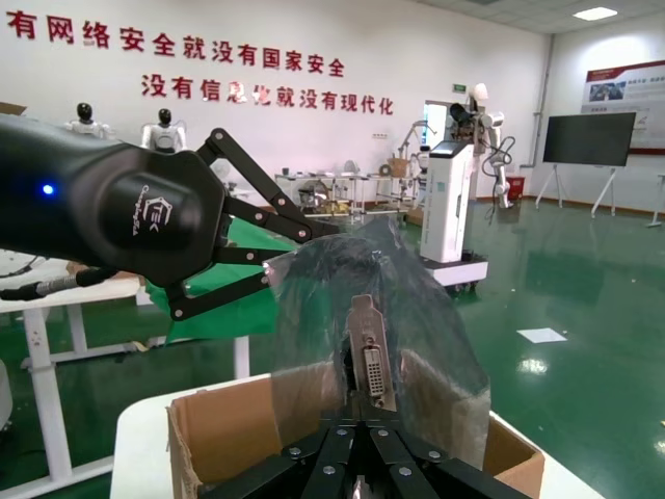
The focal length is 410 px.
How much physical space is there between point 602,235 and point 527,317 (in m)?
3.620

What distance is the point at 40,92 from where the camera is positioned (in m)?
4.779

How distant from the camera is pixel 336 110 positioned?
6.130 meters

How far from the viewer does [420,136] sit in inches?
262.41

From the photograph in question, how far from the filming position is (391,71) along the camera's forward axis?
6.269 meters

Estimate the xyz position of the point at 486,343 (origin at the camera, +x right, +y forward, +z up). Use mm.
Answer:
(936, 2498, -562)

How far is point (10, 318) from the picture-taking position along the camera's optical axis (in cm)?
262.5

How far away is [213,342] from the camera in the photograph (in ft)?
7.919

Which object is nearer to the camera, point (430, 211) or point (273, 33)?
point (430, 211)

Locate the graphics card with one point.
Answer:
(370, 356)

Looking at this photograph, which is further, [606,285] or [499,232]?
[499,232]

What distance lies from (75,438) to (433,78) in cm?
663.3

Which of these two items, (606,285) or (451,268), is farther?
(606,285)

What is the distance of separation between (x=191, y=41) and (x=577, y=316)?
212.65 inches

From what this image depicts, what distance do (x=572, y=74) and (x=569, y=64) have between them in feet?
0.554

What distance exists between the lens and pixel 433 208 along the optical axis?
312.7 centimetres

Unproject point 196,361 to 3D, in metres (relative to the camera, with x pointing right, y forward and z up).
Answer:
(-0.743, 2.189, -0.588)

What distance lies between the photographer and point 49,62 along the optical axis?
474.1 centimetres
